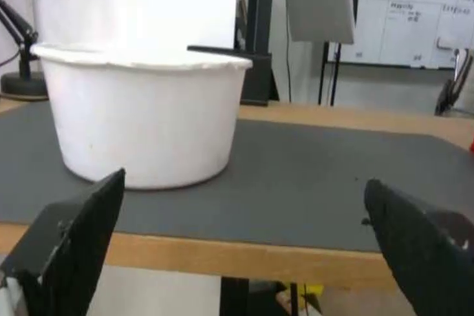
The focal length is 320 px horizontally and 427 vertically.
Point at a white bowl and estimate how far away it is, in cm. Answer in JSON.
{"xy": [149, 112], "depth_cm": 28.0}
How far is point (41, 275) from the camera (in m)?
0.080
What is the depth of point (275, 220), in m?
0.294
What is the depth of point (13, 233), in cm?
25.9
